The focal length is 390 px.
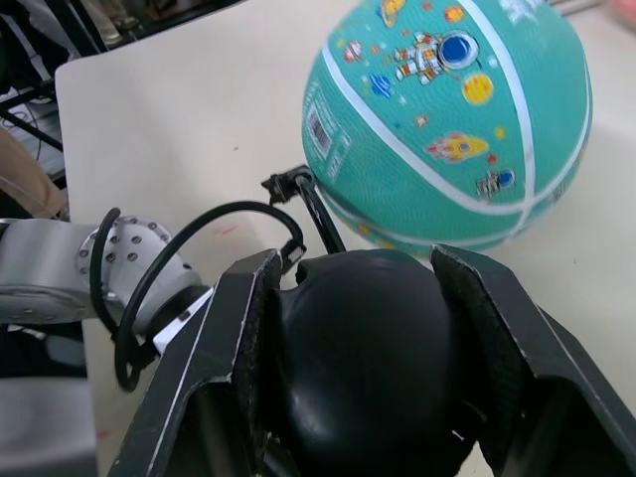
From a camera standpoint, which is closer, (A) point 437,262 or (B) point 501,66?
(A) point 437,262

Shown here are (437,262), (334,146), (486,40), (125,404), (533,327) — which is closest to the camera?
(533,327)

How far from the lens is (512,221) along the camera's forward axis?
19.6 centimetres

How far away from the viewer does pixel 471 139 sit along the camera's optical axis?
0.557 ft

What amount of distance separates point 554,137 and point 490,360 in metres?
0.148

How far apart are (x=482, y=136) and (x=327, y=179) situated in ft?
0.264

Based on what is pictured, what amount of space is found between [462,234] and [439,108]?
0.217 feet

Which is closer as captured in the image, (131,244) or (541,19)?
(541,19)

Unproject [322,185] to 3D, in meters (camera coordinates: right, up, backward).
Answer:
(0.003, 0.028, -0.218)

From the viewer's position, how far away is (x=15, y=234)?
0.730 feet

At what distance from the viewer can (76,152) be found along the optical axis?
440 millimetres

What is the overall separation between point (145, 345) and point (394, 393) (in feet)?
0.611

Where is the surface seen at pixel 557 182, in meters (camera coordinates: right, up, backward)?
(0.120, 0.027, -0.190)

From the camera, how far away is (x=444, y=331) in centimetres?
7.0

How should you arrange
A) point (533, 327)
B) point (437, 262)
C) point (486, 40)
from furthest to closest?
point (486, 40) → point (437, 262) → point (533, 327)

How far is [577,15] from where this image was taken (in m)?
0.426

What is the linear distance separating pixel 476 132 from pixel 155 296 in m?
0.181

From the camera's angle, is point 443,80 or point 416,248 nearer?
point 443,80

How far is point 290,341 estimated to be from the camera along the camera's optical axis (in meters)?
0.069

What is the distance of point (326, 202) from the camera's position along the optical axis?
0.230 m

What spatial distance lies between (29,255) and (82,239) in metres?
0.031

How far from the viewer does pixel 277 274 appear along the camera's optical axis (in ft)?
0.301

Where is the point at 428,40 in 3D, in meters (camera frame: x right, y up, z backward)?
(0.049, 0.086, -0.168)
